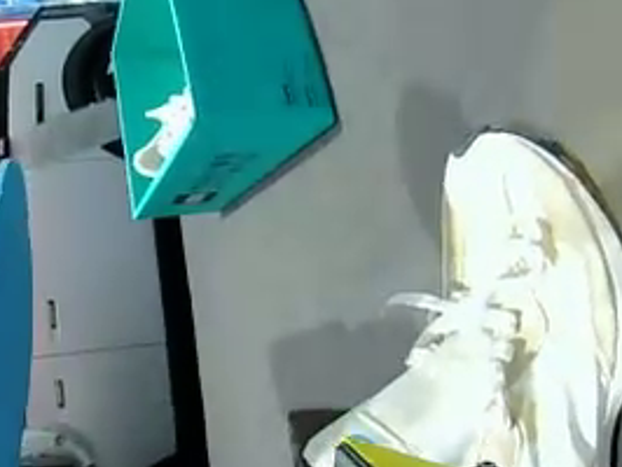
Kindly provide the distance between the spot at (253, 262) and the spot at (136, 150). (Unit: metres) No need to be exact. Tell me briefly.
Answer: Just about 0.25 m.
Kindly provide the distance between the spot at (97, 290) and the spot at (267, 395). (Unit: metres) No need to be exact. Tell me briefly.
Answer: Just about 2.02 m.
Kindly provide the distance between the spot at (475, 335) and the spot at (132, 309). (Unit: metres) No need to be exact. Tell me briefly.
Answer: Just about 2.48 m.
